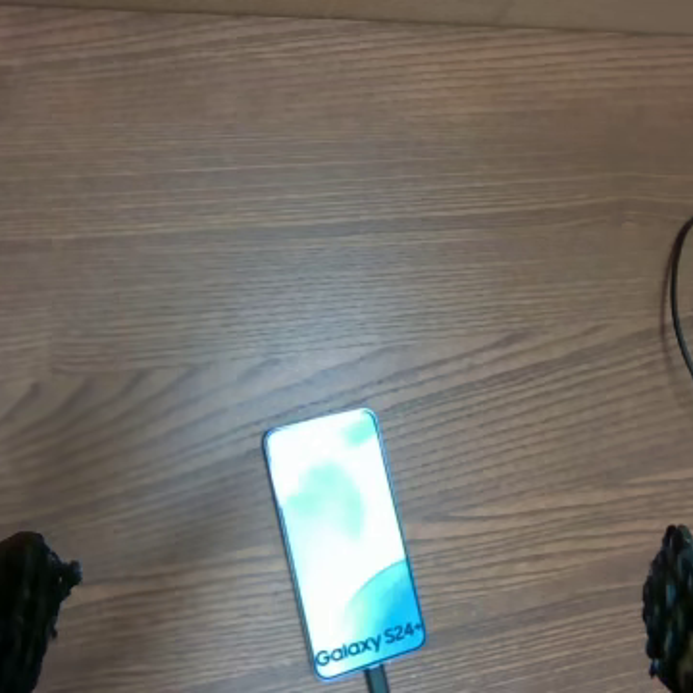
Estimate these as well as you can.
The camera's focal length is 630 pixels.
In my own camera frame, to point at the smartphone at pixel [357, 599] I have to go down.
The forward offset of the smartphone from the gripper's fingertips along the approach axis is 21.4 cm.
